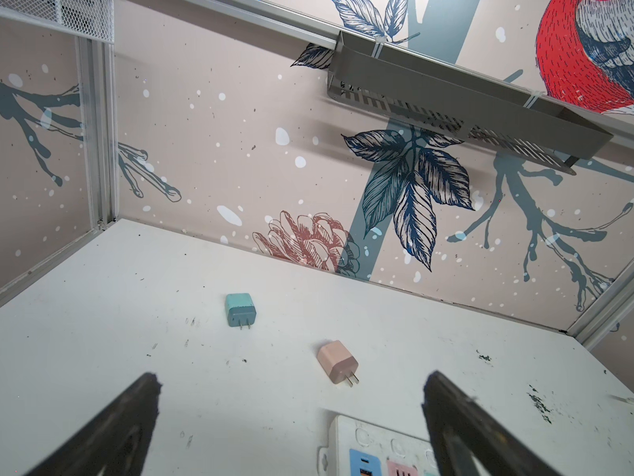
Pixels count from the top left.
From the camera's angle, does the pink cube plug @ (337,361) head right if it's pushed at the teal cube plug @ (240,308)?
no
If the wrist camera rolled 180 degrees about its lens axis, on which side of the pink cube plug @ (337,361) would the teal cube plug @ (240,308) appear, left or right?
right
